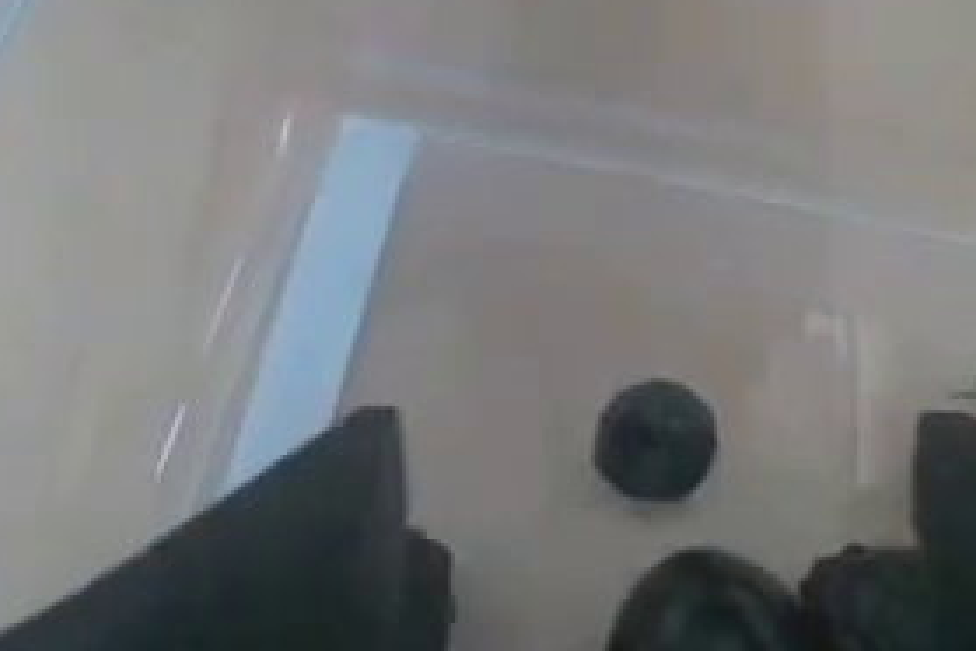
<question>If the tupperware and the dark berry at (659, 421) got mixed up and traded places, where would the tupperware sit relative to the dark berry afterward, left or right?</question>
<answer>Right</answer>
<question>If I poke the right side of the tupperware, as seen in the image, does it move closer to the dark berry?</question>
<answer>No</answer>
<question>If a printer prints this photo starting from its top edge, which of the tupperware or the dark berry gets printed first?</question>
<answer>The tupperware</answer>
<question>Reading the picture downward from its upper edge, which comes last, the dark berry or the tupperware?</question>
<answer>The dark berry</answer>
